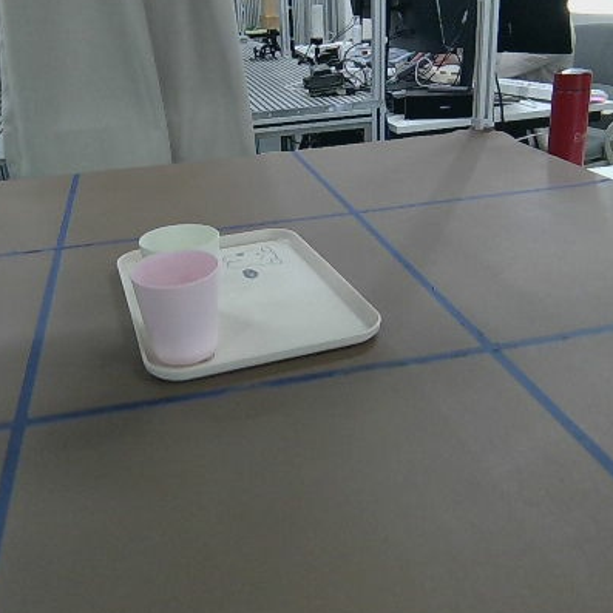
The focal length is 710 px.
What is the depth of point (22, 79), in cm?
170.3
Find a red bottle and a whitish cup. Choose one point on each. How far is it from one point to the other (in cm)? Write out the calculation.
Red bottle: at (573, 84), depth ≈ 123.8 cm
Whitish cup: at (175, 284), depth ≈ 64.5 cm
Offset in the image plane ≈ 68.6 cm
Depth offset = 123.8 - 64.5 = 59.3 cm
Distance = √(offset in the image plane² + depth offset²) = √(68.6² + 59.3²) = 90.7 cm
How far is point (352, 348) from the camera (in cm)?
63.8
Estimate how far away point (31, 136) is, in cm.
174.8
